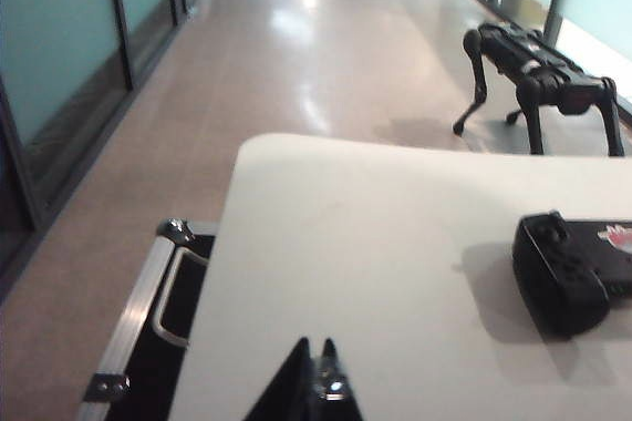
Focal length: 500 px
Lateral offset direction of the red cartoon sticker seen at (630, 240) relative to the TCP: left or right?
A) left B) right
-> B
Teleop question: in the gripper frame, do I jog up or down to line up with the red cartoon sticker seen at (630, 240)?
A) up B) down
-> B
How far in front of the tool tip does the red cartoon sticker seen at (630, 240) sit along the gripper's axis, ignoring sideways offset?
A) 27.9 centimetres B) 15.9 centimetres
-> A
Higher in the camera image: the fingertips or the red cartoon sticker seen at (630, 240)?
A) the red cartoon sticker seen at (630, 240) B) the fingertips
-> A
